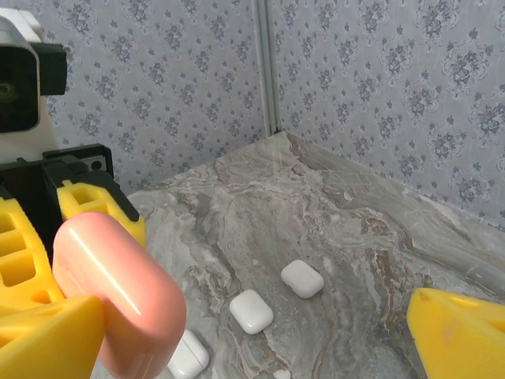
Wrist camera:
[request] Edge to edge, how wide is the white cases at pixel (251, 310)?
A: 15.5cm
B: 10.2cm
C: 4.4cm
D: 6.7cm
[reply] C: 4.4cm
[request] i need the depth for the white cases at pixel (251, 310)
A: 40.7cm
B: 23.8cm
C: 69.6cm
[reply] A: 40.7cm
